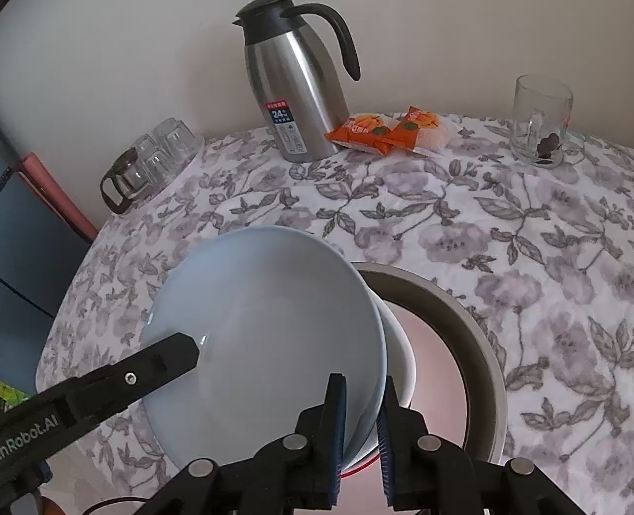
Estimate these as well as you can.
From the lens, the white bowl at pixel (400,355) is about 0.12 m away.
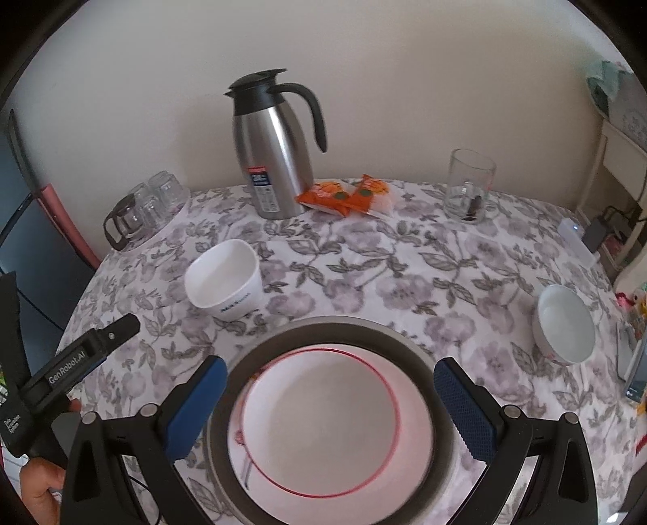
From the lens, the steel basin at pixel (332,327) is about 0.24 m away.
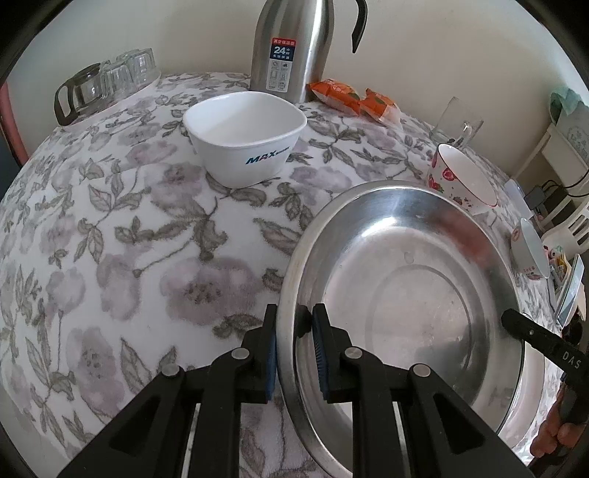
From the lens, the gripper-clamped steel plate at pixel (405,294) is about 0.16 m away.
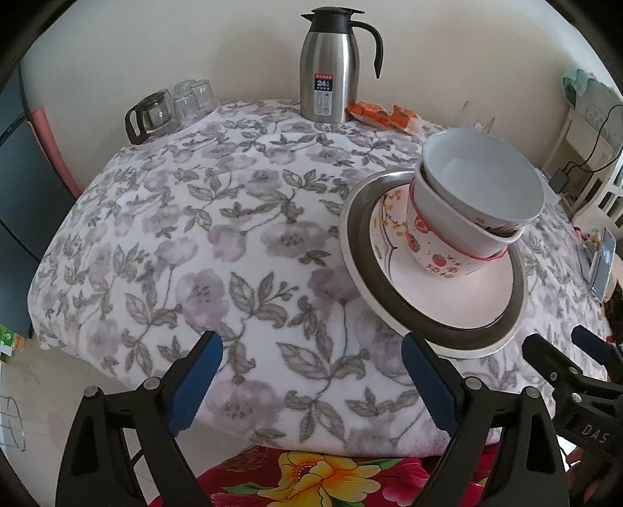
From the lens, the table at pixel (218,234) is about 0.29 m away.
